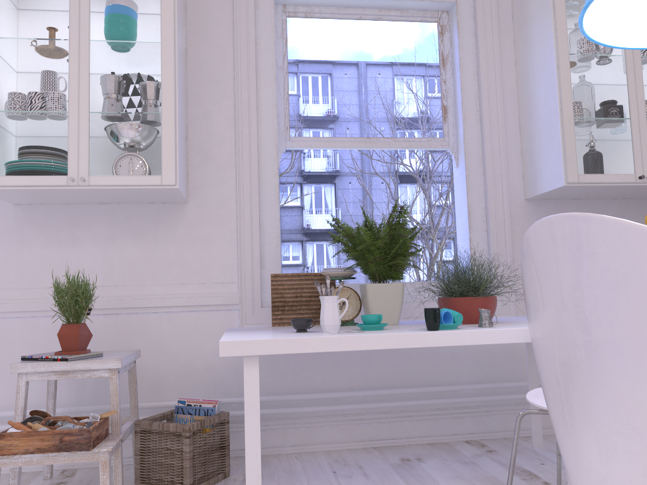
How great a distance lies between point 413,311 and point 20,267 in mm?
1942

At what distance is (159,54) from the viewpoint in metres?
2.46

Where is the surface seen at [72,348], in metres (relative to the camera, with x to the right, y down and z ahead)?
(-0.98, 0.42, 2.20)

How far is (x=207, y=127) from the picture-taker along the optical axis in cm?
286

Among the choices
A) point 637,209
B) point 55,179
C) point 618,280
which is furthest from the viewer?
point 637,209

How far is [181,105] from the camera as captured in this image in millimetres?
2613

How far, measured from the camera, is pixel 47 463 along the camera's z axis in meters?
1.91

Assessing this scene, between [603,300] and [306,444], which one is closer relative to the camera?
[603,300]

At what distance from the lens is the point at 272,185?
291cm

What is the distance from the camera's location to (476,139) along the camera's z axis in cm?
309

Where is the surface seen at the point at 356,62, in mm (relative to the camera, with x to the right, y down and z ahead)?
(183, -1016, 3155)

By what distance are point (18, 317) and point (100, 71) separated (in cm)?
122

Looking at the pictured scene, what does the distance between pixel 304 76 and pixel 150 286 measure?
1409 millimetres

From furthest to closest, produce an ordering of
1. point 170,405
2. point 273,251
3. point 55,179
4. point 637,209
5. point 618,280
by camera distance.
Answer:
point 637,209, point 273,251, point 170,405, point 55,179, point 618,280

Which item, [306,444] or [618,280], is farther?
[306,444]

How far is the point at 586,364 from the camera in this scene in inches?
24.7

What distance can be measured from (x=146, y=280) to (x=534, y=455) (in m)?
1.99

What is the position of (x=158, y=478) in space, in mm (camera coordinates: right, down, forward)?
(-651, 934, 2217)

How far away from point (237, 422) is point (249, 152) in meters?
1.35

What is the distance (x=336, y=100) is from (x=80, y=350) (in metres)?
1.83

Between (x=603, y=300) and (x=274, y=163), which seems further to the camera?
(x=274, y=163)

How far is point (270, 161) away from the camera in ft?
9.59

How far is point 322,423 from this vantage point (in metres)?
2.78
